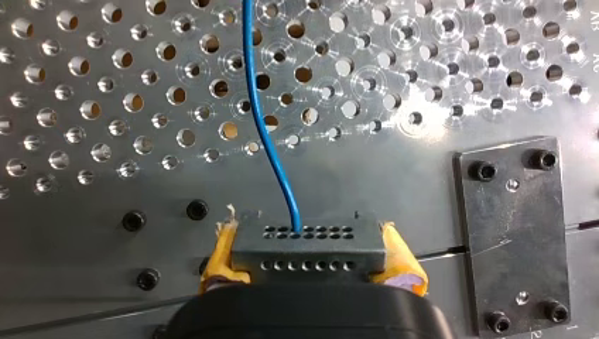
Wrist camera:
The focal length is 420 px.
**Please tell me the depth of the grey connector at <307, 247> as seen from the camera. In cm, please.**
11.0 cm

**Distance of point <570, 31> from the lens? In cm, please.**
20.4 cm

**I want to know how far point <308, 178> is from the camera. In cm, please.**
20.8 cm

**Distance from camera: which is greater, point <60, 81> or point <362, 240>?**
point <60, 81>

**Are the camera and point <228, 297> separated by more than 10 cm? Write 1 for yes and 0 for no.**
0

